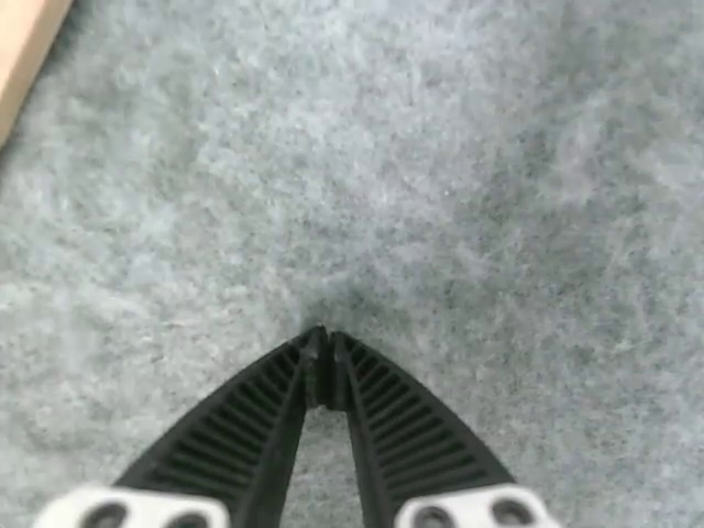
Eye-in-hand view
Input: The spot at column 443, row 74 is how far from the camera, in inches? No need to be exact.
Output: 5 inches
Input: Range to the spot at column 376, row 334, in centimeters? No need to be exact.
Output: 12 centimeters
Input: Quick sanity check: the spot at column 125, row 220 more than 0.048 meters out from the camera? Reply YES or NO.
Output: YES
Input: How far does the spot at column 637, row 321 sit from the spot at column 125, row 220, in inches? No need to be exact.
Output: 5 inches
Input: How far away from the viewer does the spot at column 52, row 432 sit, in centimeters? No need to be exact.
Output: 12 centimeters
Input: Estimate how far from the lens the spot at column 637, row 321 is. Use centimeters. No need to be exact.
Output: 13 centimeters
